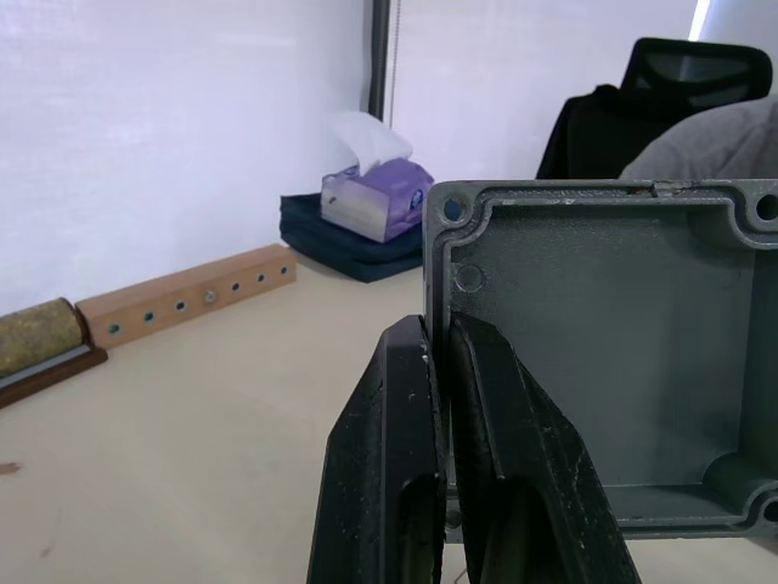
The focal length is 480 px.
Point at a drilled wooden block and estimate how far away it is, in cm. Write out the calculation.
Position in the image: (184, 297)
Edge pixels: (89, 326), (294, 258)
Size in the image = √((294 - 89)² + (326 - 258)²) = 216 px
Real size ≈ 20.1 cm
Distance = focal length · real size / size in the image = 480 · 20.1 / 216 = 44.7 cm
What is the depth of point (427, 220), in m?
0.090
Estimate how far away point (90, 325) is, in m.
0.391
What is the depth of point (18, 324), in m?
0.364
